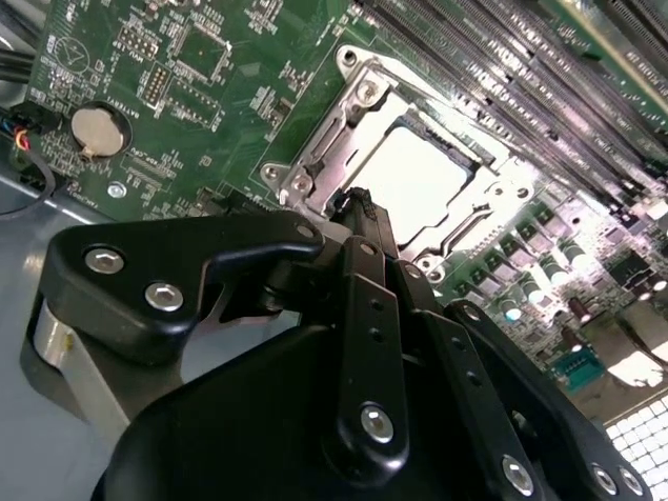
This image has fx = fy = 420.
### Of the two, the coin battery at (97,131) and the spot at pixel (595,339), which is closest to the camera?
the coin battery at (97,131)

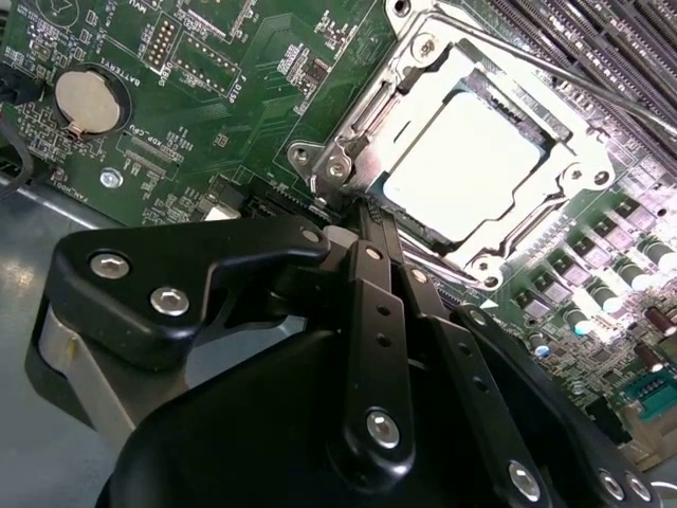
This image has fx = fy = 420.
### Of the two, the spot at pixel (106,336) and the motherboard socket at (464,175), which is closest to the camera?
the spot at pixel (106,336)

